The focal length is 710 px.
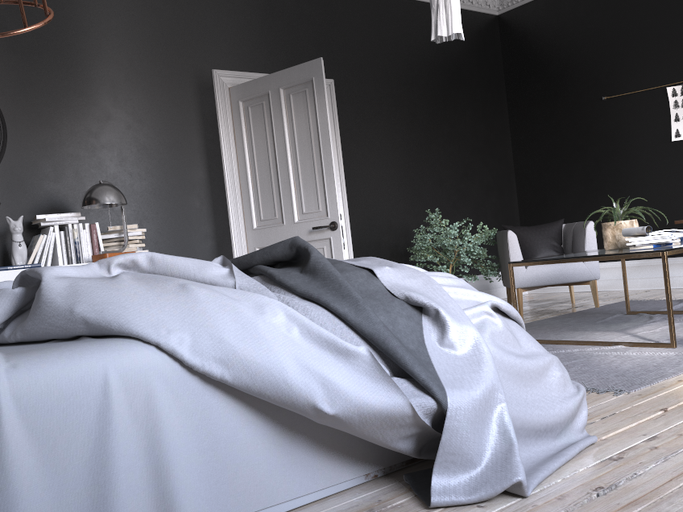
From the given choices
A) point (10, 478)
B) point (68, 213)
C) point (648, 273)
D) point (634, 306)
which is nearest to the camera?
point (10, 478)

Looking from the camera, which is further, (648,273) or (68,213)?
(648,273)

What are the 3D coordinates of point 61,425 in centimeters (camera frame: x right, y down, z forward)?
(-67, 41, 169)

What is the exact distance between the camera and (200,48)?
6.39 m

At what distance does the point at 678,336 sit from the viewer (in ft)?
14.6

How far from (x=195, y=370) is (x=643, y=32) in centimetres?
727

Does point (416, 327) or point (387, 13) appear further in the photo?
point (387, 13)

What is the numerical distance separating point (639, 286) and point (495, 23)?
3.69m

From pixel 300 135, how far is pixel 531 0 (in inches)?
165

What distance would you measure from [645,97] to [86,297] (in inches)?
284

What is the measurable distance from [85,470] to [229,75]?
17.3 feet

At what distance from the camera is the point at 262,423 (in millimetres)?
2043

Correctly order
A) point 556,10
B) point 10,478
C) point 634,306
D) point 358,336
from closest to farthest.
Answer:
point 10,478, point 358,336, point 634,306, point 556,10

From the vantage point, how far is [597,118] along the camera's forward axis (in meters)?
8.14

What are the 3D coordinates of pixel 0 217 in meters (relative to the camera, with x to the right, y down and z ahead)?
(-2.52, -0.28, 5.23)

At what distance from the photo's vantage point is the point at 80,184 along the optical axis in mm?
5618

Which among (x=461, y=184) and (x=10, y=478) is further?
(x=461, y=184)

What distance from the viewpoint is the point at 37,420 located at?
1.66 m

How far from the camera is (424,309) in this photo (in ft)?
7.64

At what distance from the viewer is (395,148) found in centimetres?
780

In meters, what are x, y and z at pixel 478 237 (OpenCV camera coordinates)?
(1.34, -0.18, 6.99)

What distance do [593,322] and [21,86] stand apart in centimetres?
473

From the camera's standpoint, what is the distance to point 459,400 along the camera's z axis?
206 cm
